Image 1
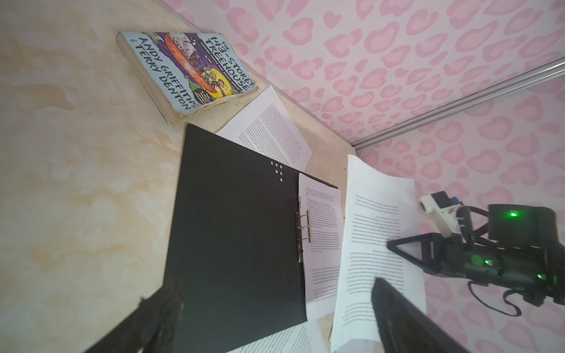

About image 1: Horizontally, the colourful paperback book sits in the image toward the left.
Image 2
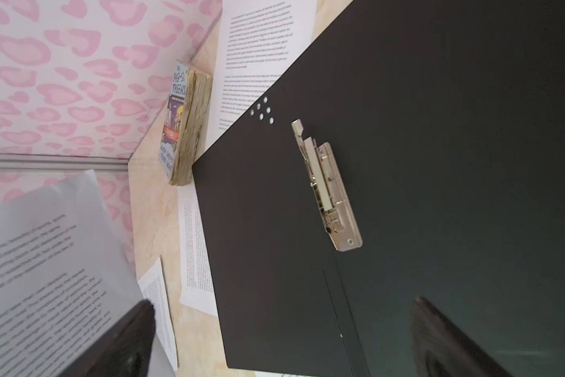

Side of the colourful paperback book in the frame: left.
